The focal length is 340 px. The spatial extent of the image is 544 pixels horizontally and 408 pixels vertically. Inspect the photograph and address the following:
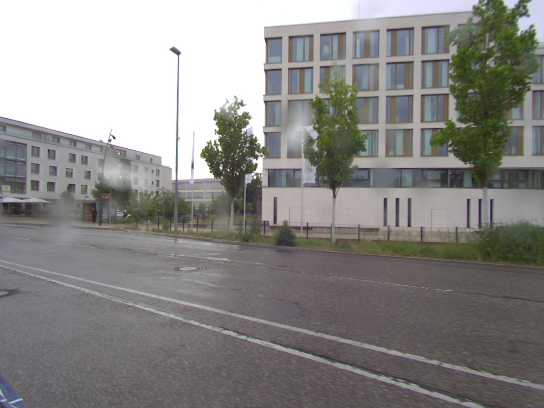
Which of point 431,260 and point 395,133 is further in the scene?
point 395,133

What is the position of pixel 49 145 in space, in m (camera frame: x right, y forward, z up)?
(-42.24, 62.46, 10.80)

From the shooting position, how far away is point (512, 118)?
9439 millimetres

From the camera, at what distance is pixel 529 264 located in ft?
28.0

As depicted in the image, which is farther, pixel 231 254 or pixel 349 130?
pixel 349 130

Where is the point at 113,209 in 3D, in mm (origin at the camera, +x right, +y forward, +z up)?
(-18396, 38493, -636)

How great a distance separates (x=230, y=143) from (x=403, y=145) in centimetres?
2429

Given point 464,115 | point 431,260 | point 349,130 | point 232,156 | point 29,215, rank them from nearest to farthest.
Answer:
point 431,260 < point 464,115 < point 349,130 < point 232,156 < point 29,215

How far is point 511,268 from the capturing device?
830 centimetres

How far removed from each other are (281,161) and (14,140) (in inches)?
1968

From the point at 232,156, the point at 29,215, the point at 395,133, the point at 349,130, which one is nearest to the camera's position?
the point at 349,130

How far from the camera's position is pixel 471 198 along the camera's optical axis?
111 feet

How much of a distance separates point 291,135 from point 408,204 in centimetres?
1347

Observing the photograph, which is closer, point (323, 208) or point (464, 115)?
point (464, 115)

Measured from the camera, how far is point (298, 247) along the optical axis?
12.3 meters

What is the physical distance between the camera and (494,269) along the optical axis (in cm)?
925

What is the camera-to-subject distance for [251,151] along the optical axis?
1631 centimetres

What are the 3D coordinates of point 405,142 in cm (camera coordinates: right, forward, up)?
(1316, 3409, 586)

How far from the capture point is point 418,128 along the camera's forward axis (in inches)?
1330

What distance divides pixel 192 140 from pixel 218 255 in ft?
53.8

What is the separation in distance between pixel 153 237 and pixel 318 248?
10.2 m

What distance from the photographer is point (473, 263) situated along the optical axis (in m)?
8.77

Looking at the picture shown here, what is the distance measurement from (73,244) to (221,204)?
185ft
